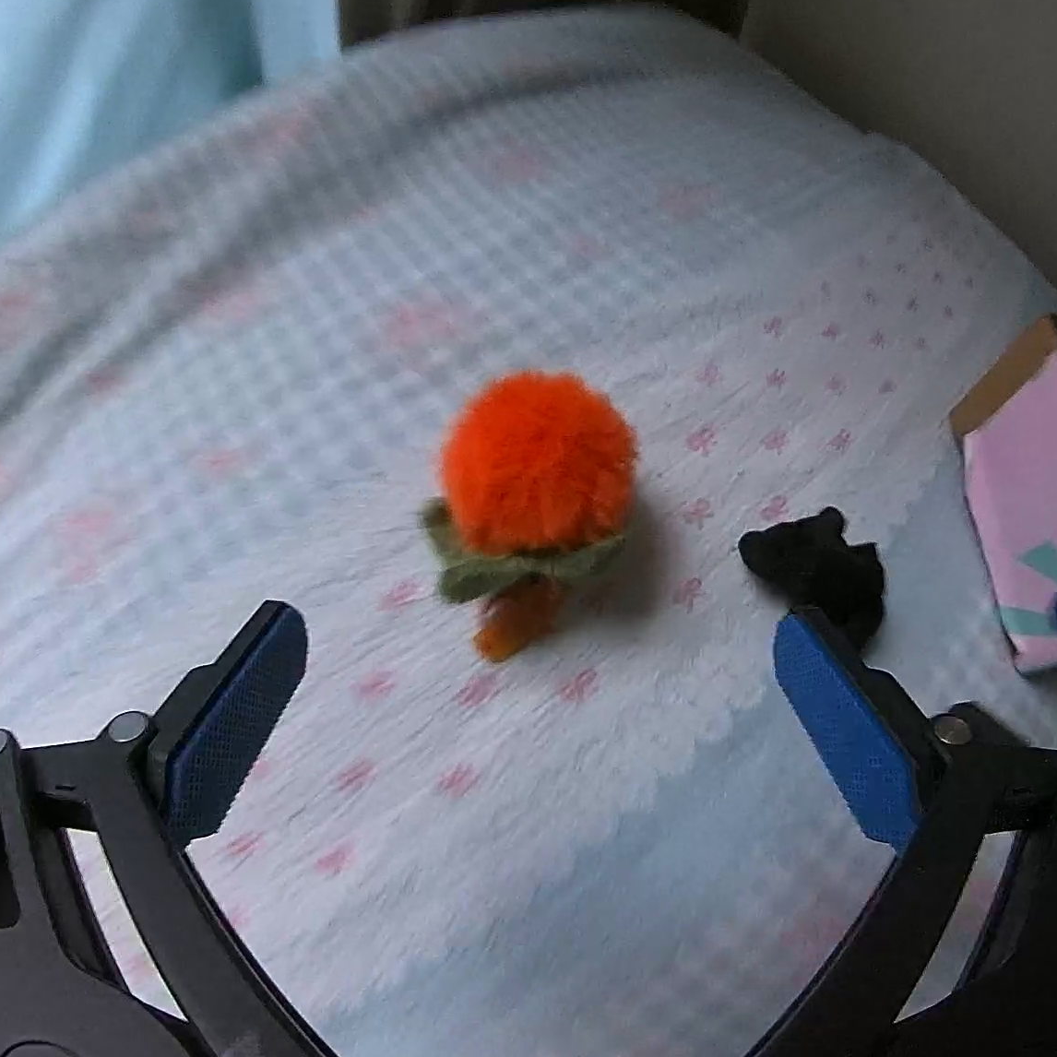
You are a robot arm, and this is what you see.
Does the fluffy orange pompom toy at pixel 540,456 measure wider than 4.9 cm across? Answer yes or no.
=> Yes
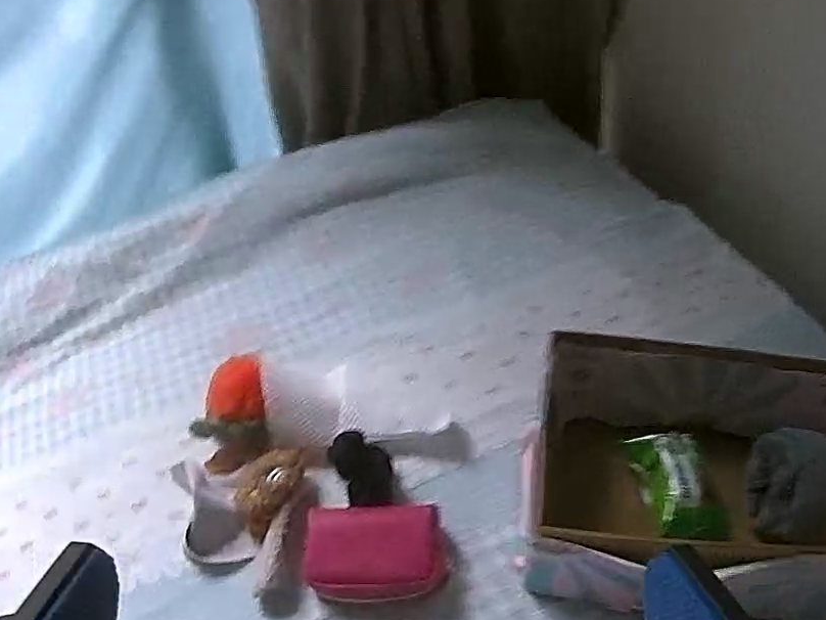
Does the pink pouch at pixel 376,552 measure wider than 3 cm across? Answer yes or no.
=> Yes
